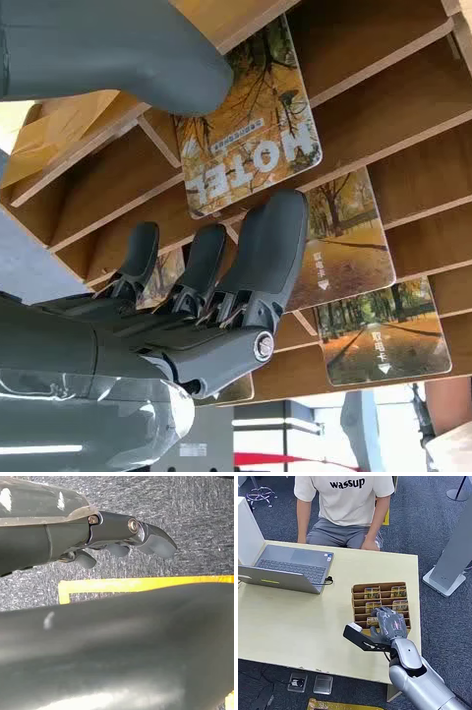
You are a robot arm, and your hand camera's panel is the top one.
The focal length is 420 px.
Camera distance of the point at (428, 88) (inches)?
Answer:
Looks like 4.7 inches.
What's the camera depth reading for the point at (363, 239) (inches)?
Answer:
Roughly 5.4 inches from the viewpoint.
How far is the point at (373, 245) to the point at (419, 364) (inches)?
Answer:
Roughly 2.1 inches.
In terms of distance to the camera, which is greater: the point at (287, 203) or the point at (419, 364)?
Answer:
I'd go with the point at (419, 364).
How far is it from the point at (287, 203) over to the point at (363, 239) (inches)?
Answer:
About 1.1 inches apart.
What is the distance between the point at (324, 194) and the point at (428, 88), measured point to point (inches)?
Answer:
About 1.8 inches, straight-line.
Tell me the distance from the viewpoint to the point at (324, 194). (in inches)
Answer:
Its depth is about 5.7 inches.
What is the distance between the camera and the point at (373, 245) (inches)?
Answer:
Maybe 5.3 inches.
